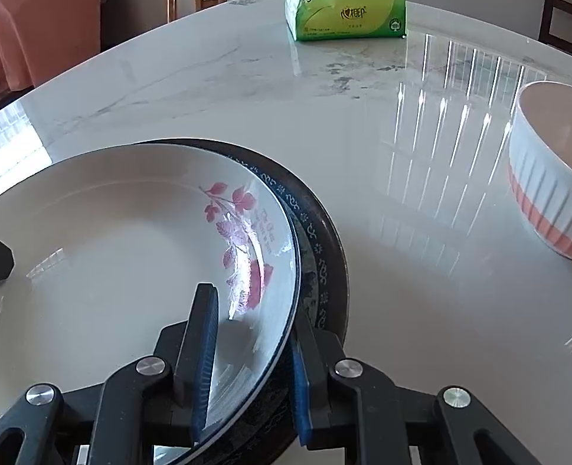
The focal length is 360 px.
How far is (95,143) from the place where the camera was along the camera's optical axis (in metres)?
0.265

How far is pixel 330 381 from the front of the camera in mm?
79

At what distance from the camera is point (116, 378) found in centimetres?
7.1

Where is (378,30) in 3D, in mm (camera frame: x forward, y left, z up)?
(359, -111, 225)

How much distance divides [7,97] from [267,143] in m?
2.190

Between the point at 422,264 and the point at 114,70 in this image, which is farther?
the point at 114,70

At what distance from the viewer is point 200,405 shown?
0.238 ft

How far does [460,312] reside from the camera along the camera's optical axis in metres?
0.150

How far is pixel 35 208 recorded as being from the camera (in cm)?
16.1

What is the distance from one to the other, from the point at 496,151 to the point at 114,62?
1.460ft

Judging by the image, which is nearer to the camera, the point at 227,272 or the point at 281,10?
the point at 227,272

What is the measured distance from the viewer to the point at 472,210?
7.45 inches

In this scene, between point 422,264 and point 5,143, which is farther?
point 5,143

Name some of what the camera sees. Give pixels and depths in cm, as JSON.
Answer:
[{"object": "tissue pack", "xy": [345, 9], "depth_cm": 33.7}]

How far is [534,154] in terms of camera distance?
136 millimetres

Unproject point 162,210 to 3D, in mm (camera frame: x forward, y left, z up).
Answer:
(170, 60, 10)

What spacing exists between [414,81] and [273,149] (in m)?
0.159

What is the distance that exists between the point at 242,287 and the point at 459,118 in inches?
8.57
